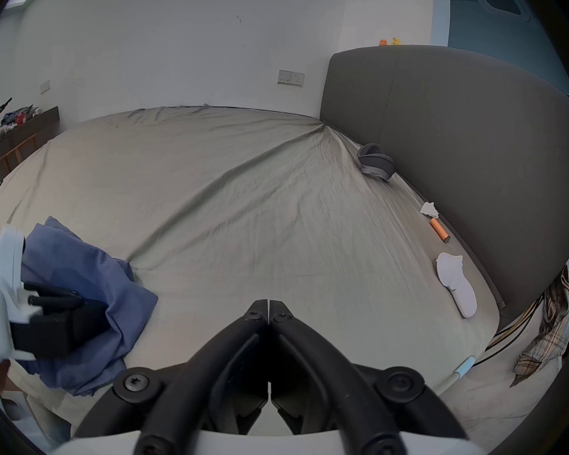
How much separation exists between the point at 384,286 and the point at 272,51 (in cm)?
139.4

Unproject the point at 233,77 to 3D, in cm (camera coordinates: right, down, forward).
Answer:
(-31.7, -98.6, 97.6)

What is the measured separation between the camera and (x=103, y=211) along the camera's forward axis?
0.244 meters

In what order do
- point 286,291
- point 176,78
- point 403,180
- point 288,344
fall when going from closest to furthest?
point 288,344, point 286,291, point 403,180, point 176,78

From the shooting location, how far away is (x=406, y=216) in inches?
15.90

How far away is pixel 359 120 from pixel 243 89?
31.50 inches

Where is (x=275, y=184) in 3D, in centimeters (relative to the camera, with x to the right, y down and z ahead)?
(-1.9, -9.2, 40.0)

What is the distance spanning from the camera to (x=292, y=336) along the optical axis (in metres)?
0.072

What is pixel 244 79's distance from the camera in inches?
39.50

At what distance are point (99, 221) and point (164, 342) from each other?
248 millimetres

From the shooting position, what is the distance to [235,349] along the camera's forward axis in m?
0.064

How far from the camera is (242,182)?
1.255 feet

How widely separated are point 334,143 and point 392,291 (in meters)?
0.663

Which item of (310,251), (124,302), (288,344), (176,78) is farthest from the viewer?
(176,78)

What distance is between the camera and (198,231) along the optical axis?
263 mm

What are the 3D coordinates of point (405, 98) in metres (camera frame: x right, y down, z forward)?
(0.426, -0.432, 0.480)

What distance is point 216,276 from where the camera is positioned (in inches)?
8.58

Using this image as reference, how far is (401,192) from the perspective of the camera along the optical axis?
0.505 metres

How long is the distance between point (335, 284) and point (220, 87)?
1.350m

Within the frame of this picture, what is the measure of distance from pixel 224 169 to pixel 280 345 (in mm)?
405

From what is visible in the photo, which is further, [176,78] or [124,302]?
[176,78]

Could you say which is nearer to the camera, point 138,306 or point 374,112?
point 138,306

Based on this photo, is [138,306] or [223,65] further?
[223,65]
